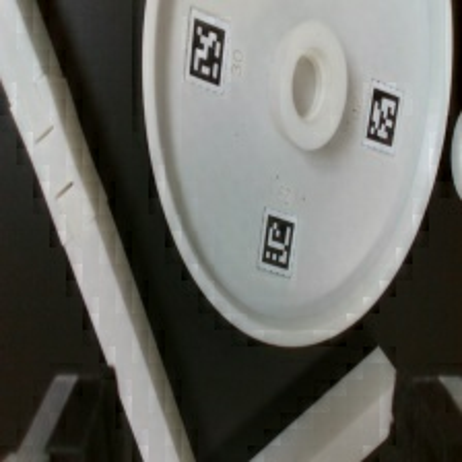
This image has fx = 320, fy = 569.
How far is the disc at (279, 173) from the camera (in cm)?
21.2
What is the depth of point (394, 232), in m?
0.237
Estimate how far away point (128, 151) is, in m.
0.212
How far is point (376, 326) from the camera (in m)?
0.254
